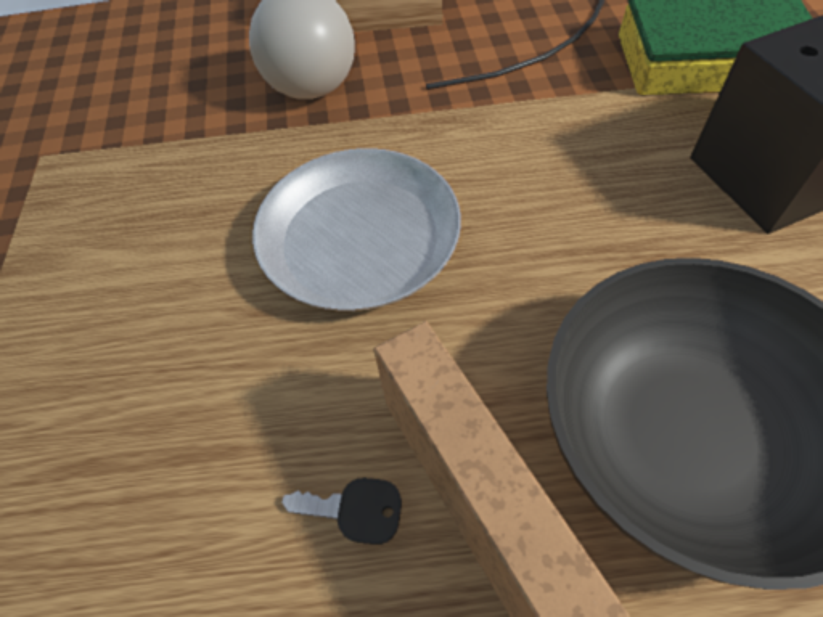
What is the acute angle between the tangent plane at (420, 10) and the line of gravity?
0°.
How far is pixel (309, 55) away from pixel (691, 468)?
10.1 in.
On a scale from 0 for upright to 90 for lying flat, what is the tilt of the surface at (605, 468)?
55°.
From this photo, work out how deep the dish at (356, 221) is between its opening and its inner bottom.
0.5 in.
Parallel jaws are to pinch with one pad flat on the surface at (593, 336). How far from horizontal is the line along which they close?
39°.
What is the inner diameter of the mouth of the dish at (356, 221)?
3.7 in.
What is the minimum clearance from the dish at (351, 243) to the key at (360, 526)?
2.7 in.
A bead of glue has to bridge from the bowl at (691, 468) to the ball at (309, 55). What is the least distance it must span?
7.3 in.
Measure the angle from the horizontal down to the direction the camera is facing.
58°.
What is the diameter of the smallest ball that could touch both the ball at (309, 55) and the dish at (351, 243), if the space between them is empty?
1.9 in.
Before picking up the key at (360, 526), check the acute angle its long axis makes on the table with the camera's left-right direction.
8°.
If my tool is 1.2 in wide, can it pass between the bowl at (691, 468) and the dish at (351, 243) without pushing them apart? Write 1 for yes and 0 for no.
1
